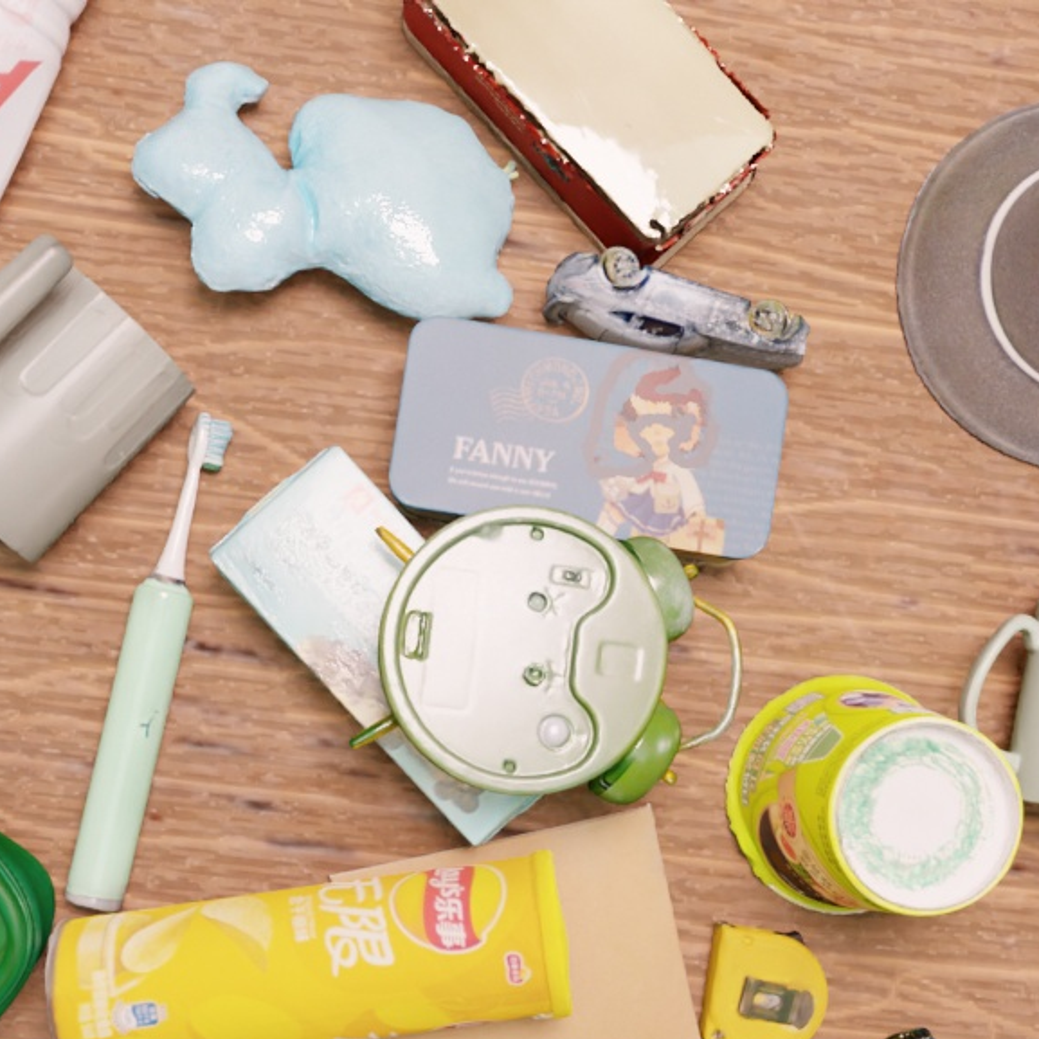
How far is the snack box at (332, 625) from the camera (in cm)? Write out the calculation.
Opposite edges: (261, 496), (535, 801)
Real size across the line of sight ≈ 18.0 cm
Apparent size = √((535 - 261)² + (801 - 496)²) = 410 px
Focal length ≈ 1650 px
Distance = focal length · real size / apparent size = 1650 · 18.0 / 410 = 72.4 cm
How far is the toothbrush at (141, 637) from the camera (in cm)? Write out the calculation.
Opposite edges: (207, 414), (91, 910)
Real size across the line of sight ≈ 22.5 cm
Apparent size = √((207 - 91)² + (910 - 414)²) = 509 px
Distance = focal length · real size / apparent size = 1650 · 22.5 / 509 = 72.9 cm
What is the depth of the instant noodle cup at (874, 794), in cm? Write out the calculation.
Opposite edges: (725, 794), (1022, 796)
Real size across the line of sight ≈ 12.8 cm
Apparent size = √((1022 - 725)² + (796 - 794)²) = 297 px
Distance = focal length · real size / apparent size = 1650 · 12.8 / 297 = 71.1 cm
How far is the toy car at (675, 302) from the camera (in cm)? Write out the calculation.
Opposite edges: (548, 284), (809, 331)
Real size across the line of sight ≈ 11.9 cm
Apparent size = √((809 - 548)² + (331 - 284)²) = 265 px
Distance = focal length · real size / apparent size = 1650 · 11.9 / 265 = 74.1 cm
